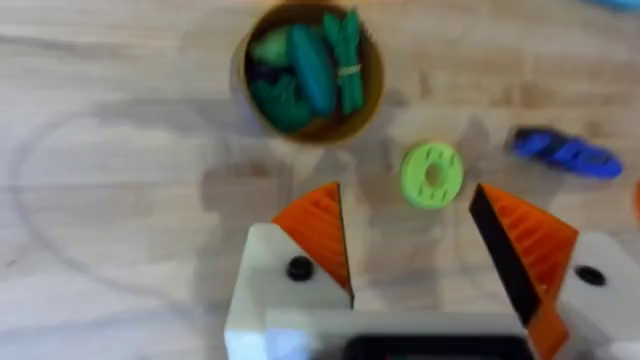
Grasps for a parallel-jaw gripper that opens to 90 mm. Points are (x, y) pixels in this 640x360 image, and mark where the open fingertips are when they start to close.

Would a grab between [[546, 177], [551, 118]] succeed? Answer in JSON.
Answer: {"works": true}

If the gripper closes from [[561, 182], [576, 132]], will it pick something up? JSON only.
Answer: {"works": true}

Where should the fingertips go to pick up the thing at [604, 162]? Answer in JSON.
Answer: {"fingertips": [[556, 173], [565, 132]]}

